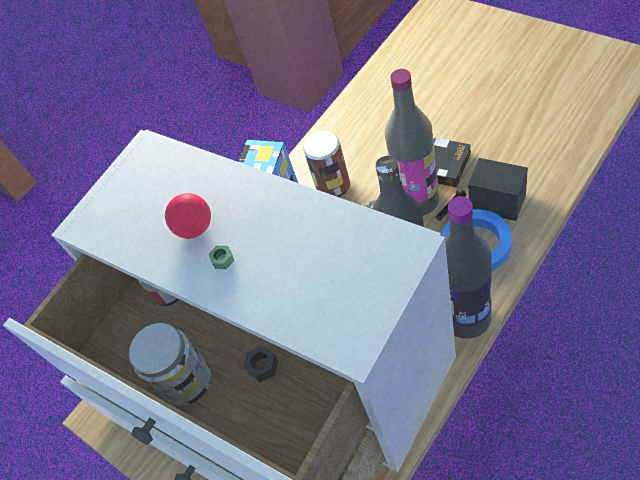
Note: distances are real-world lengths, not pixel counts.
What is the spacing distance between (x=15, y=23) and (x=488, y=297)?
278.9 cm

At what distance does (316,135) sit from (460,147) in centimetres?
26.6

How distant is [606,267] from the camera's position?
73.06 inches

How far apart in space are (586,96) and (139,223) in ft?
2.872

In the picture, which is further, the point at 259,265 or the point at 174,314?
the point at 174,314

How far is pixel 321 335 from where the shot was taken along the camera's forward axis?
2.514 feet

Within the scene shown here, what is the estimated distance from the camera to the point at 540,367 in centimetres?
174.2

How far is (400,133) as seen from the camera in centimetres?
107.5

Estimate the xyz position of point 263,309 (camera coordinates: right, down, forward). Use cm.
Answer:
(-6.5, 8.0, 80.0)

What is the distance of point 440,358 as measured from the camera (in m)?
0.990

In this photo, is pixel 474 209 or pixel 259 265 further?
pixel 474 209

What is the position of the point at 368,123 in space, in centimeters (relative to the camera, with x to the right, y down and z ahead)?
(9.6, -23.2, 138.3)

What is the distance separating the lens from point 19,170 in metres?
2.390

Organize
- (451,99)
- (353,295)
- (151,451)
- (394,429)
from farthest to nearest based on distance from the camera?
(451,99)
(151,451)
(394,429)
(353,295)

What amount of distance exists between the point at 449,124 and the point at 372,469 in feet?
2.240

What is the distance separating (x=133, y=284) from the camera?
3.462 ft

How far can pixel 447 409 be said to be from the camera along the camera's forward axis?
3.395 ft

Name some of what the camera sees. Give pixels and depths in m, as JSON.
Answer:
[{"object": "block", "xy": [498, 188], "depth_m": 1.144}, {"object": "box", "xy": [450, 160], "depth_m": 1.257}]
